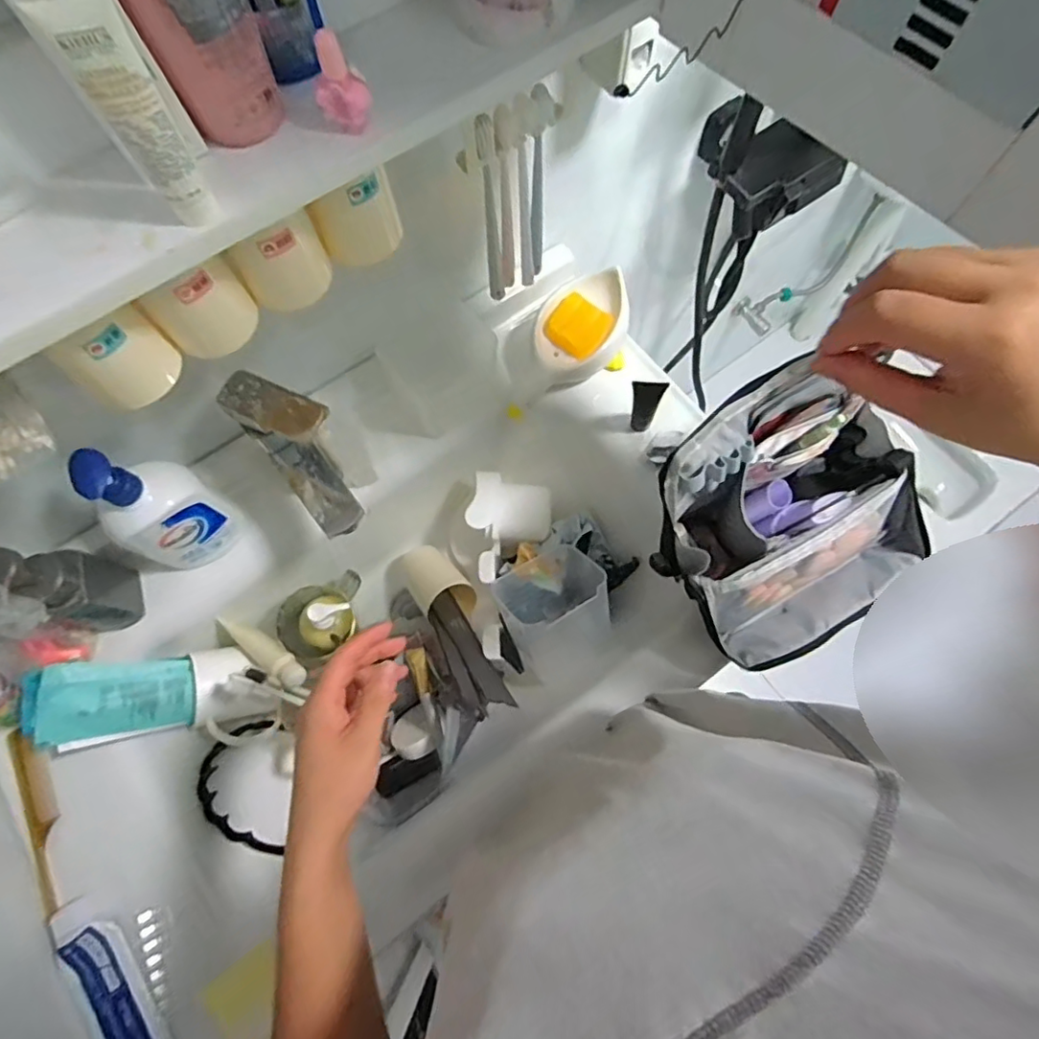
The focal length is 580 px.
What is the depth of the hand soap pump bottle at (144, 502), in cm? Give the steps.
Edge pixels: (67, 462), (237, 539)
Actual size ≈ 17.0 cm
Apparent size = √((237 − 67)² + (539 − 462)²) = 187 px
Depth = focal length × actual size ÷ apparent size = 580 × 17.0 ÷ 187 = 52.7 cm
